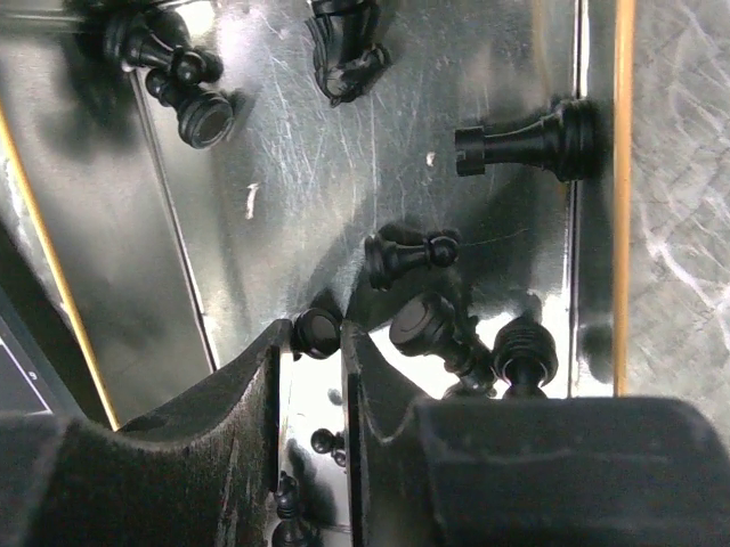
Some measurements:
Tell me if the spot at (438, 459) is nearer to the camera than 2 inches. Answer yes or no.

yes

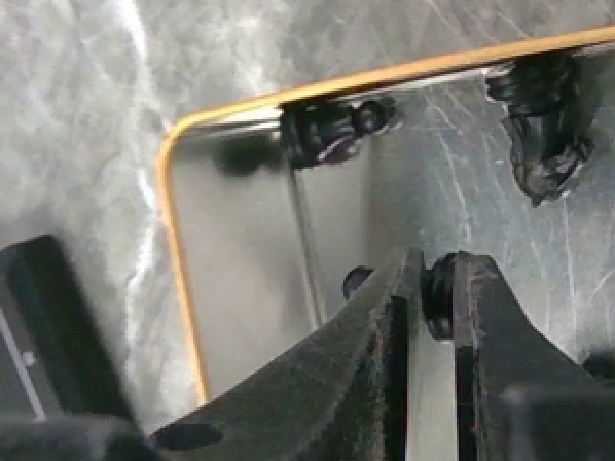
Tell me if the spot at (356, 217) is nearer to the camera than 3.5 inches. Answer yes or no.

no

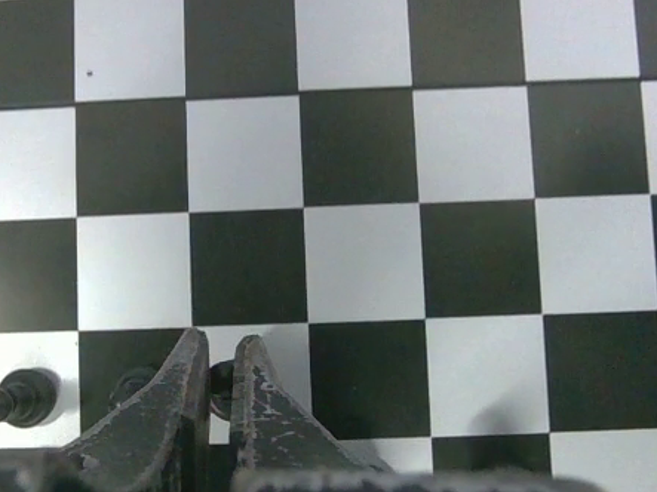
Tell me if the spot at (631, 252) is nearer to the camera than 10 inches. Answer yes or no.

yes

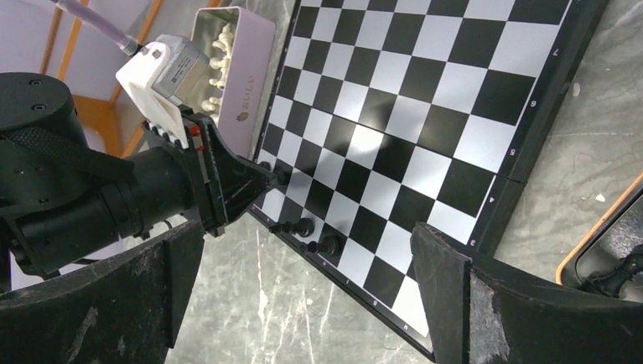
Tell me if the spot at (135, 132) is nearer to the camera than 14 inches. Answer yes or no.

no

